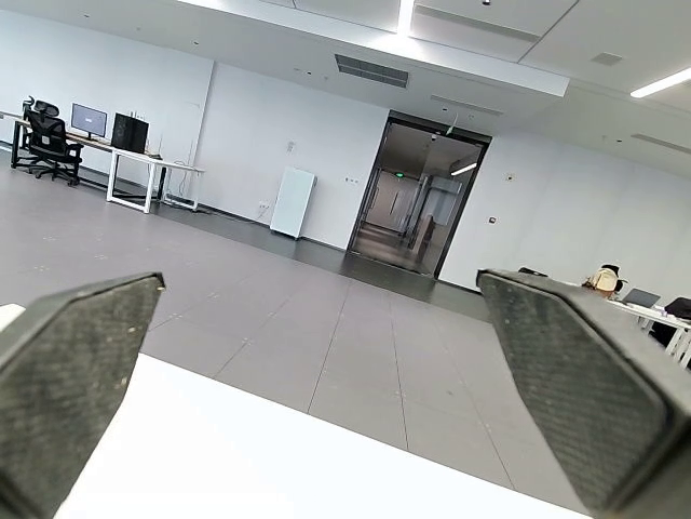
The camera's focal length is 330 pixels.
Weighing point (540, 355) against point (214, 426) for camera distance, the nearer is point (540, 355).
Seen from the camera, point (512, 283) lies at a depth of 7.7 cm.
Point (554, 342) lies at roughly 6.5 cm from the camera.
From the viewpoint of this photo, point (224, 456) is 35.5 cm away.
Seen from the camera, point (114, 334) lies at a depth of 7.4 cm.
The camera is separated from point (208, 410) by 41.1 cm.
